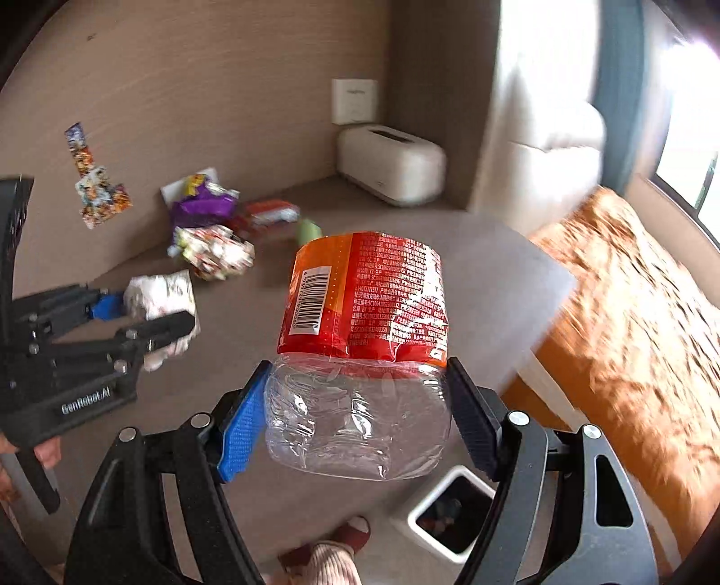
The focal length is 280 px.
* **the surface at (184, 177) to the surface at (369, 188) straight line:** 29cm
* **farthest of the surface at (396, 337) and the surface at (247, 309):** The surface at (247, 309)
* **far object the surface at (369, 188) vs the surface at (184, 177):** The surface at (369, 188)
